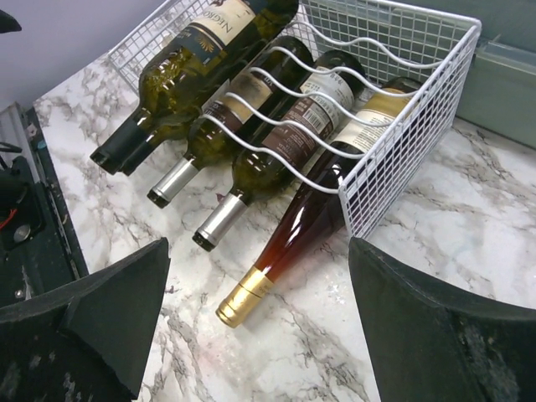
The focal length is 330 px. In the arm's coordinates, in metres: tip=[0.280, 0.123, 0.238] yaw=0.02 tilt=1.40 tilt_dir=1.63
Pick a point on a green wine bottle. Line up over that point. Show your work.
Green wine bottle: pixel (231, 29)
Spot straight below the gripper: (319, 328)
Offset right in the image ≈ -0.048 m
Offset up in the image ≈ 0.269 m
Image right, in the arm's axes = (cos(yaw), sin(yaw)) = (cos(0.02), sin(0.02)) = (1.000, 0.020)
Image up, in the arm's axes = (-sin(yaw), cos(yaw)) = (-0.020, 1.000)
Move = offset right * image right + offset up * image up = -0.048 * (1.000, 0.020) + 0.269 * (-0.020, 1.000) = (-0.053, 0.268) m
Target = tip + move = (0.280, 0.123) + (-0.053, 0.268) = (0.227, 0.391) m
Distance to move = sqrt((-0.053)^2 + 0.268^2) = 0.273 m
Lined up before moving (within 0.02 m)? 0.273 >= 0.02, so no
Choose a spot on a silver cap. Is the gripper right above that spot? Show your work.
Silver cap: pixel (231, 208)
Spot straight below the gripper: (319, 328)
Offset right in the image ≈ -0.084 m
Offset up in the image ≈ 0.125 m
Image right, in the arm's axes = (cos(yaw), sin(yaw)) = (cos(0.02), sin(0.02)) = (1.000, 0.020)
Image up, in the arm's axes = (-sin(yaw), cos(yaw)) = (-0.020, 1.000)
Move = offset right * image right + offset up * image up = -0.084 * (1.000, 0.020) + 0.125 * (-0.020, 1.000) = (-0.087, 0.123) m
Target = tip + move = (0.280, 0.123) + (-0.087, 0.123) = (0.193, 0.246) m
Distance to move = sqrt((-0.087)^2 + 0.123^2) = 0.151 m
Lined up (within 0.02 m)? 0.151 >= 0.02, so no
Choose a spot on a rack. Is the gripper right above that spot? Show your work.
Rack: pixel (425, 45)
Spot straight below the gripper: (319, 328)
Offset right in the image ≈ 0.142 m
Offset up in the image ≈ 0.242 m
Image right, in the arm's axes = (cos(yaw), sin(yaw)) = (cos(0.02), sin(0.02)) = (1.000, 0.020)
Image up, in the arm's axes = (-sin(yaw), cos(yaw)) = (-0.020, 1.000)
Move = offset right * image right + offset up * image up = 0.142 * (1.000, 0.020) + 0.242 * (-0.020, 1.000) = (0.137, 0.245) m
Target = tip + move = (0.280, 0.123) + (0.137, 0.245) = (0.417, 0.368) m
Distance to move = sqrt(0.137^2 + 0.245^2) = 0.281 m
Lined up (within 0.02 m)? 0.281 >= 0.02, so no
